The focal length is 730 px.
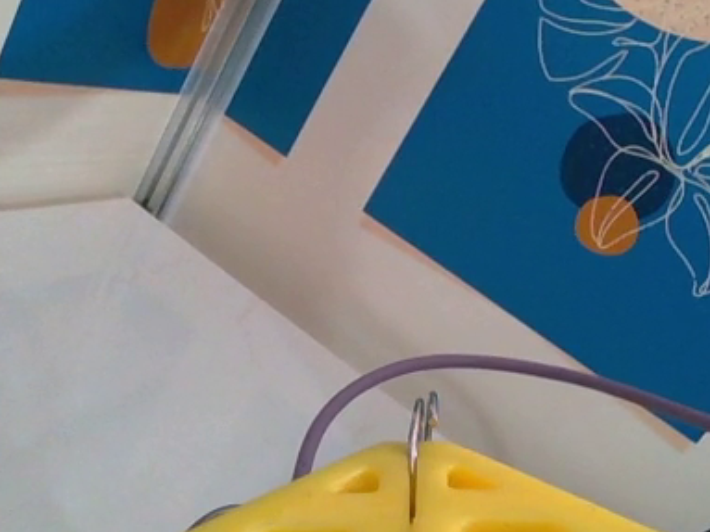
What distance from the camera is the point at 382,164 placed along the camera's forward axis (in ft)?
2.60

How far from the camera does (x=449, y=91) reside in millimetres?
752

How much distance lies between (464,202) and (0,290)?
438 millimetres

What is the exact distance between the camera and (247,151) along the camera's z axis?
858mm

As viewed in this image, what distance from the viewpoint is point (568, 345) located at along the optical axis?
0.74 meters

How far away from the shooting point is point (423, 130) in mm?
770

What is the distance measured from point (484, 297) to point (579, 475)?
20.7 cm

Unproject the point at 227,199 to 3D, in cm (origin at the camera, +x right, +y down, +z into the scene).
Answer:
(-15.1, -8.1, 87.9)

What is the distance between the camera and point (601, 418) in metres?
0.74

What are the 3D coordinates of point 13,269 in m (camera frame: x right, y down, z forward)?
(-0.285, 0.002, 0.630)

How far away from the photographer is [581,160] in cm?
70.9

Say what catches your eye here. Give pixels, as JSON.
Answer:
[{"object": "purple cable", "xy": [592, 380]}]

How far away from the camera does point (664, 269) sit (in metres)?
0.69

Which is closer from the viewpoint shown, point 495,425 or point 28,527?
point 28,527

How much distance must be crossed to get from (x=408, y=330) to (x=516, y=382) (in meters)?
0.13

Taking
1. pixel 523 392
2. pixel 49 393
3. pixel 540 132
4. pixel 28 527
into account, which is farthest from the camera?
pixel 523 392

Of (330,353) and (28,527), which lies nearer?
(28,527)

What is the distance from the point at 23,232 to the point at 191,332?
0.589ft
